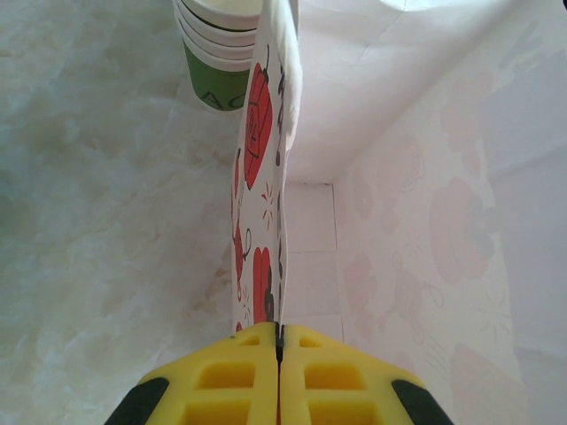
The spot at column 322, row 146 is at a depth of 27 centimetres.
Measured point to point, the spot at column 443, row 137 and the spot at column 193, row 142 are 25 centimetres apart.
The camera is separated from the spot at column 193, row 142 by 36 centimetres.
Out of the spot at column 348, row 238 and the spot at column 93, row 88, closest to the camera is the spot at column 348, row 238.
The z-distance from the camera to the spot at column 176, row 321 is 32 centimetres.
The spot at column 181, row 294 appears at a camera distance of 33 centimetres.
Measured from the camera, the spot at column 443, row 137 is 19 centimetres away.
